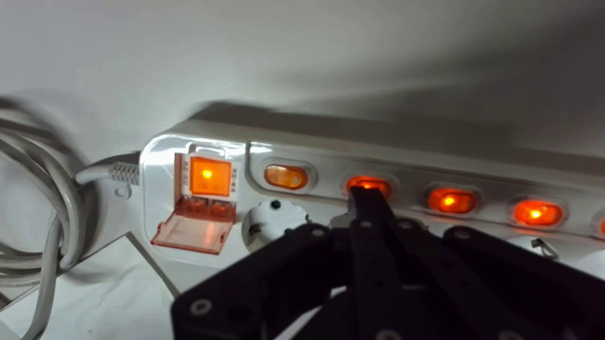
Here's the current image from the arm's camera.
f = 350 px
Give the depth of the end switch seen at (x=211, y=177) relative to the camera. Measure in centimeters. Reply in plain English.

From where the picture was taken, the end switch seen at (x=211, y=177) is about 17.8 centimeters away.

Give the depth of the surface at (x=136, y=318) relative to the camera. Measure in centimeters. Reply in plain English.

From where the picture was taken, the surface at (x=136, y=318) is about 25.0 centimeters away.

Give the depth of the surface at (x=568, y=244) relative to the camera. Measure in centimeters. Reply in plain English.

From where the picture was taken, the surface at (x=568, y=244) is about 17.2 centimeters away.

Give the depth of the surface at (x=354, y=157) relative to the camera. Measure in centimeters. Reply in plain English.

From where the picture was taken, the surface at (x=354, y=157) is about 17.0 centimeters away.

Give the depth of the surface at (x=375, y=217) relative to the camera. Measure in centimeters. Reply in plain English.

From where the picture was taken, the surface at (x=375, y=217) is about 13.7 centimeters away.

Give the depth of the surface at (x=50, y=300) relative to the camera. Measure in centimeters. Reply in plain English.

From where the picture was taken, the surface at (x=50, y=300) is about 22.4 centimeters away.

